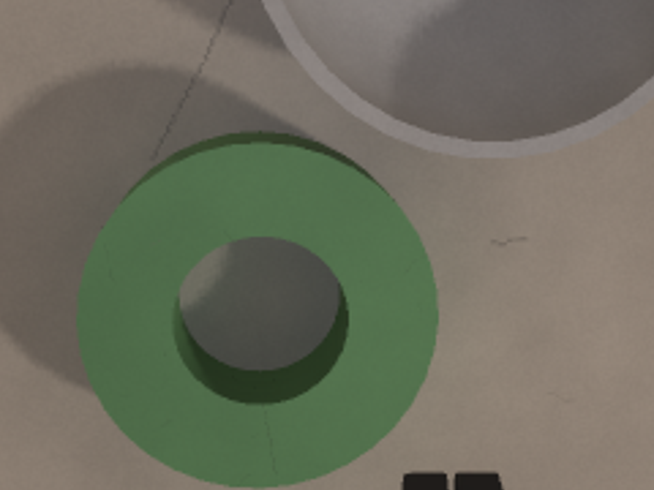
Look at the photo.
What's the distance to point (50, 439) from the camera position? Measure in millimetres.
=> 210 mm.
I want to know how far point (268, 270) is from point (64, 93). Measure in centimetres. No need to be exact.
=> 5 cm.
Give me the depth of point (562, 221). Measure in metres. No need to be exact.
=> 0.21 m.
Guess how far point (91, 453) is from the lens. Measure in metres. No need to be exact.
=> 0.21 m.
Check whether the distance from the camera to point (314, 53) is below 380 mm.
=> Yes.
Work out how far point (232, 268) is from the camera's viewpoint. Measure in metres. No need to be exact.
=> 0.21 m.
